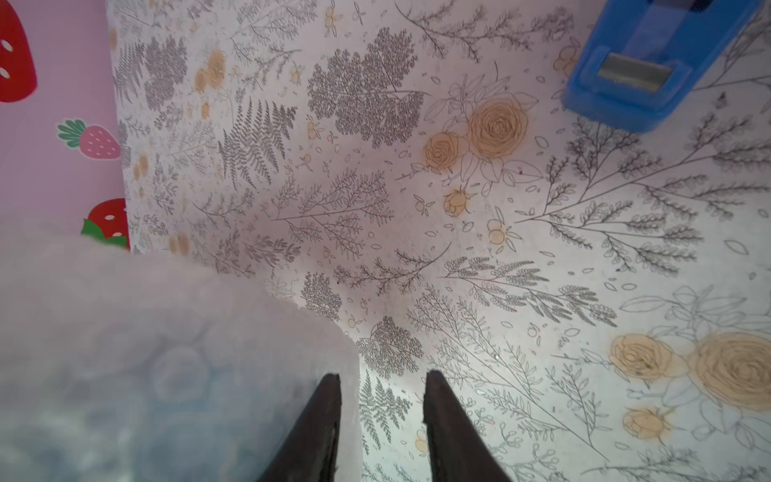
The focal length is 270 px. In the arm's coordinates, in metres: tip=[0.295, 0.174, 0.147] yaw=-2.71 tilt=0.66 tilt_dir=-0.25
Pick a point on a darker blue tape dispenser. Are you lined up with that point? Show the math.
Darker blue tape dispenser: at (651, 71)
Spot straight below the gripper: (472, 295)
Gap right in the image ≈ 0.084 m
Gap up in the image ≈ 0.116 m
Image right, in the arm's axes = (cos(yaw), sin(yaw)) = (cos(-2.71), sin(-2.71)) = (-0.908, -0.418)
Image up, in the arm's axes = (-sin(yaw), cos(yaw)) = (0.418, -0.908)
Move = gap right · image right + gap up · image up = 0.084 · (-0.908, -0.418) + 0.116 · (0.418, -0.908) = (-0.028, -0.140) m
New position = tip + move = (0.295, 0.174) + (-0.028, -0.140) = (0.267, 0.034) m
Length of the move = √((-0.028)² + (-0.140)²) = 0.143 m
Lined up (within 0.02 m)? 0.143 ≥ 0.02, so no
